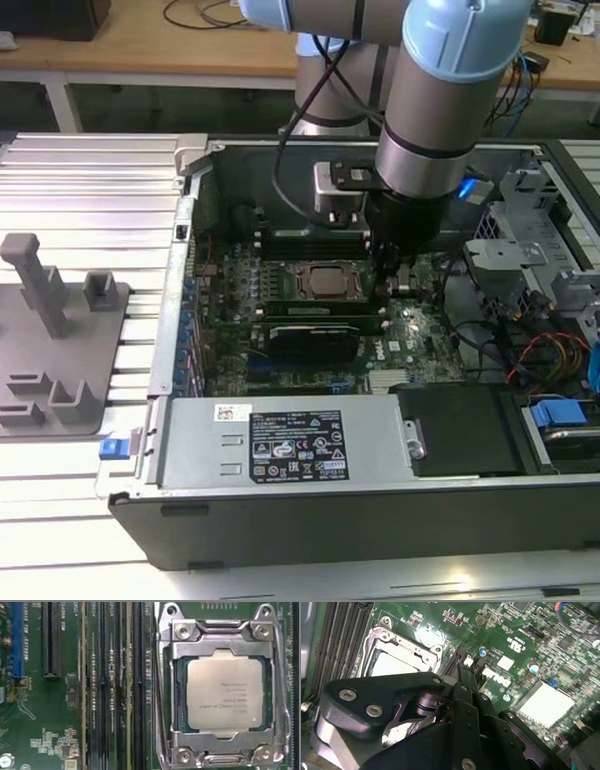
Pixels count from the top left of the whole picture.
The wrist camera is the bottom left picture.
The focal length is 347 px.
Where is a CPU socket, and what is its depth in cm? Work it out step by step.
Pixel: (221, 689)
Endpoints: (221, 619), (221, 766)
Span in pixels = 766 - 619 = 147 px
Physical span: about 8.3 cm
Distance from the camera = focal length * physical span / span in pixels = 347 * 8.3 / 147 = 19.6 cm
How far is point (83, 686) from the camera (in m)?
0.188
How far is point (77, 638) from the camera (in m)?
0.193
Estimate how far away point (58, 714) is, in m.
0.193
